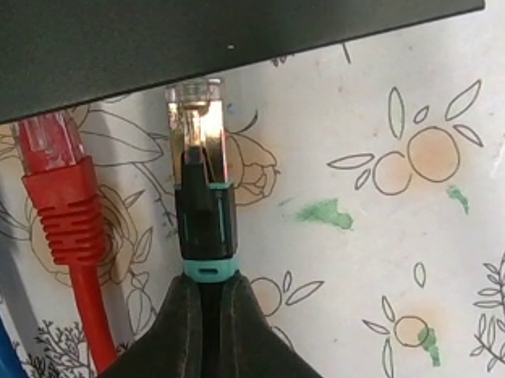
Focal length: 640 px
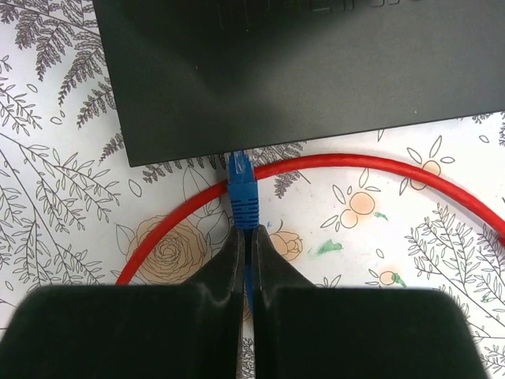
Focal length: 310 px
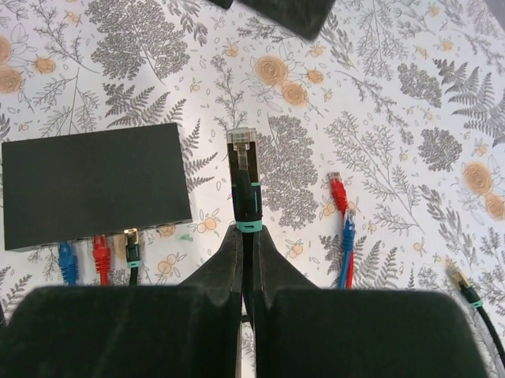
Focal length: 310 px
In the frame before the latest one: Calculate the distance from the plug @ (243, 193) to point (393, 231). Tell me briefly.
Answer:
The distance is about 80 millimetres.
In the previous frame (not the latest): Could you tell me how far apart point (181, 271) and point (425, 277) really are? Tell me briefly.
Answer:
127 millimetres or so.
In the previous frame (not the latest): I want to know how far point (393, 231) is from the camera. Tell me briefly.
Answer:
Around 155 millimetres.
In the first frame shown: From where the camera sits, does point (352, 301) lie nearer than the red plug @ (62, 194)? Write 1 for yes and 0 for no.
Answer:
0
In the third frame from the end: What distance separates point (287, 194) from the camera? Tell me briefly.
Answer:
The depth is 146 millimetres.
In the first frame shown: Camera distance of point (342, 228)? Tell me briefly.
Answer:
I'd estimate 148 millimetres.
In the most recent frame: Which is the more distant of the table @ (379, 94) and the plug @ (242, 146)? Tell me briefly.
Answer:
the table
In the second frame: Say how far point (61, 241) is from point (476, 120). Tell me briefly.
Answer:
Somewhere around 209 millimetres.
